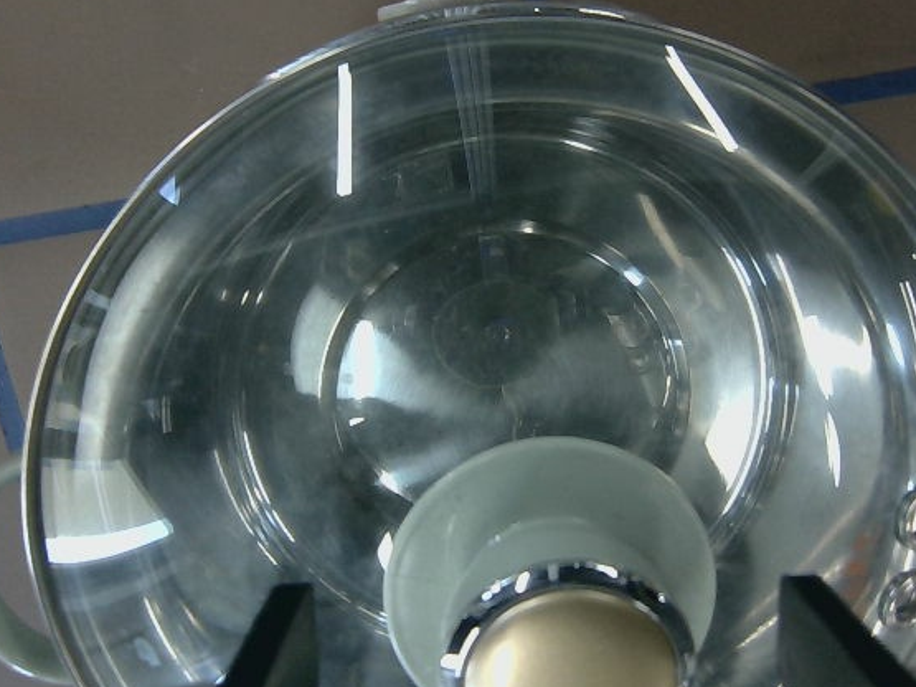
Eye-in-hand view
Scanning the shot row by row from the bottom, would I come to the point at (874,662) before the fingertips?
yes

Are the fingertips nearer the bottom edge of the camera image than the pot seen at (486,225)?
yes

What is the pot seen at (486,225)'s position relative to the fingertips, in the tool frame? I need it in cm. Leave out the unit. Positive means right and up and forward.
-1.2, 7.9, 10.8

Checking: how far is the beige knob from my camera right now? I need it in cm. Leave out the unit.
13.3

